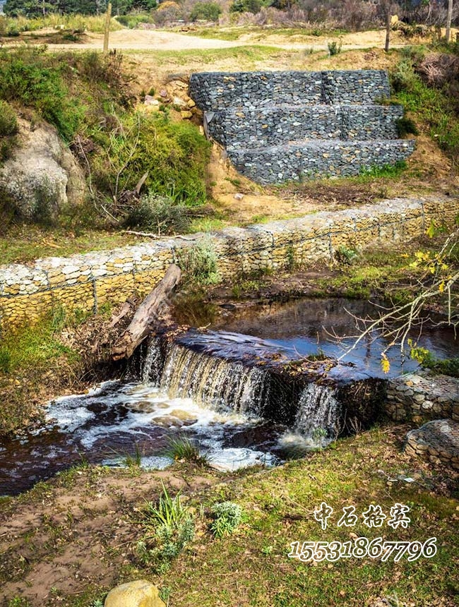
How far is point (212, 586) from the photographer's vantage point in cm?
622

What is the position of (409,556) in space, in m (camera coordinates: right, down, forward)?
(1.79, 2.53, 6.52)

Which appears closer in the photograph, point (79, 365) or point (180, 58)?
point (79, 365)

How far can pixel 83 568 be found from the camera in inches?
260

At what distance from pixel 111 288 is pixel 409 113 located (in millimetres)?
16804

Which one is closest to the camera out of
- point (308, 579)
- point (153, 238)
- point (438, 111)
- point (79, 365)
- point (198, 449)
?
point (308, 579)

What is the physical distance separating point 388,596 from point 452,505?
1743mm

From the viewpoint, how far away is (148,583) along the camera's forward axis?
5.95 meters

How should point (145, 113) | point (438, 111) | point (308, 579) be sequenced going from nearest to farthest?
point (308, 579) < point (145, 113) < point (438, 111)

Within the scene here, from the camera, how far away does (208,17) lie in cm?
4203

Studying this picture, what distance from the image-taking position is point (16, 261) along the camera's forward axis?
13.8m

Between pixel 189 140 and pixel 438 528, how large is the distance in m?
16.7

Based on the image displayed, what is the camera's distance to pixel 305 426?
10.7m

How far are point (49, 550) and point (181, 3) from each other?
4764 centimetres

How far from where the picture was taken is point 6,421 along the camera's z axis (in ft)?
36.2

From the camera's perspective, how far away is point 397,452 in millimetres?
8633

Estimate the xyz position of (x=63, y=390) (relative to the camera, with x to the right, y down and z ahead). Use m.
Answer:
(-3.10, 1.63, 12.25)

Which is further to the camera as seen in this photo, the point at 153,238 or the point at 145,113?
the point at 145,113

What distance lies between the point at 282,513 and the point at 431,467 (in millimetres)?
2138

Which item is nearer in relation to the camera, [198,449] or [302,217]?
[198,449]

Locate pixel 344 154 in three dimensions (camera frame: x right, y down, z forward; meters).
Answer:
(4.12, -5.34, 23.48)

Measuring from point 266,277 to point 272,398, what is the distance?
6067 mm

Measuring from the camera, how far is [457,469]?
8055mm
